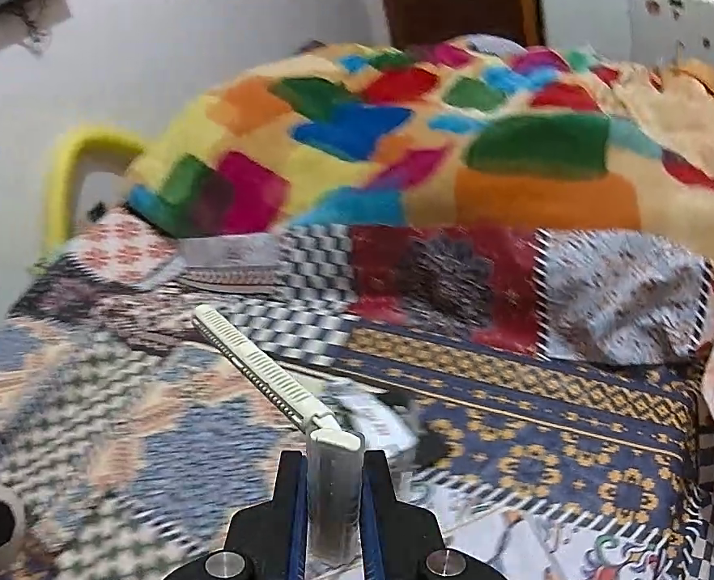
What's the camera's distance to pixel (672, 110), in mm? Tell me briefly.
From the lens, pixel (672, 110) is about 757 mm away.
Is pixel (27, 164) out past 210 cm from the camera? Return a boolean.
false
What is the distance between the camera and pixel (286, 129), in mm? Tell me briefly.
In camera coordinates, pixel (286, 129) has a depth of 724 mm.
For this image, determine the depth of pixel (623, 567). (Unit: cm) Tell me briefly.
Along the camera's viewing axis, pixel (623, 567) is 23.5 cm out.
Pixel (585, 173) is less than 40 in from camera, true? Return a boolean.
true
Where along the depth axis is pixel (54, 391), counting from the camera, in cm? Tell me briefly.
From where the picture was taken, pixel (54, 391) is about 44.7 cm away.
